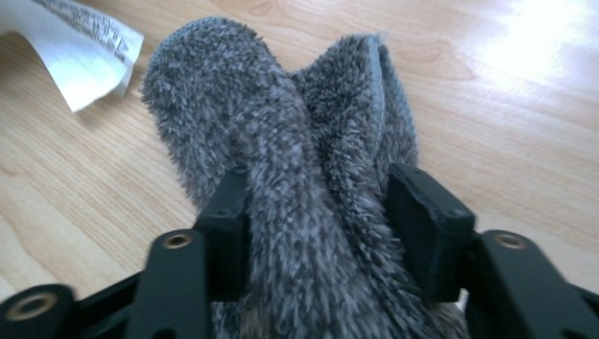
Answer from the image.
What depth does the camera see the grey cloth at (304, 175) at (cm)?
Approx. 7.3 cm.
What depth does the camera see the point at (475, 198) at (cm)?
Approx. 12.2 cm.
What depth does the camera see the point at (19, 211) at (cm)?
Approx. 14.0 cm.
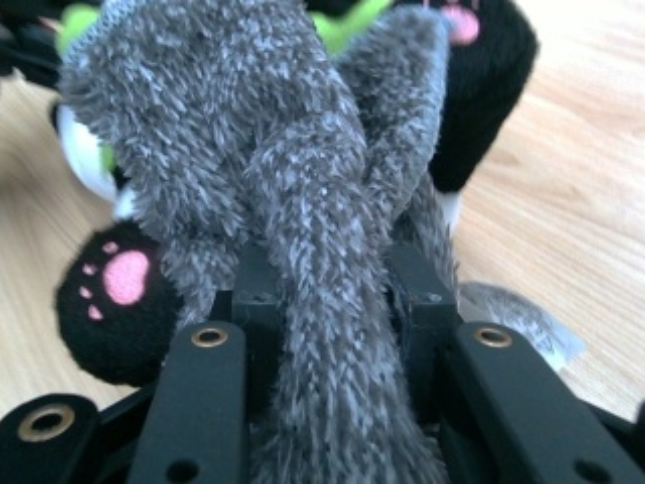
What depth does the camera see the grey scarf at (307, 202) at (cm)?
Approx. 8.5 cm.
What depth does the camera see the point at (502, 257) at (cm)?
Approx. 21.7 cm.
What depth does the camera see the point at (498, 146) at (cm)?
Approx. 25.4 cm.
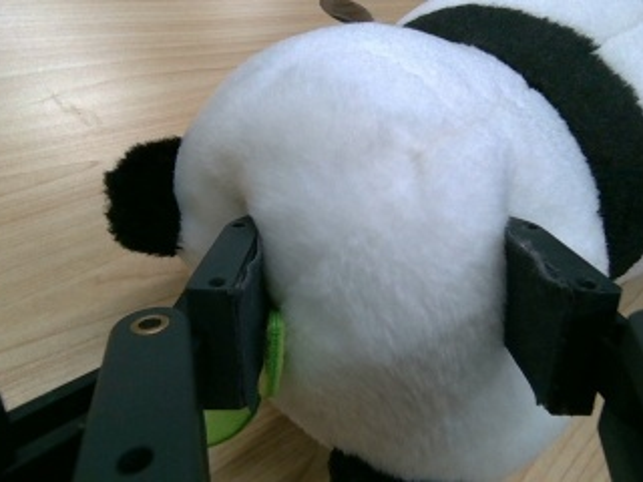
What depth does the camera see the point at (567, 316) at (cm)?
Approx. 6.5 cm.
What depth does the camera see the plush panda at (412, 252) at (cm)?
Approx. 7.9 cm.
What depth does the camera see the point at (545, 418) at (cm)?
Approx. 8.9 cm.
